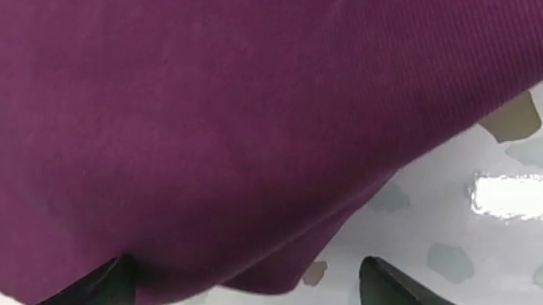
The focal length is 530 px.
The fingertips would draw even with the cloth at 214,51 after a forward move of 0.010 metres.
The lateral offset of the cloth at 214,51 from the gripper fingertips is 0.006 metres to the left.
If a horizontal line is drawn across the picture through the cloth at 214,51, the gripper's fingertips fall below it.
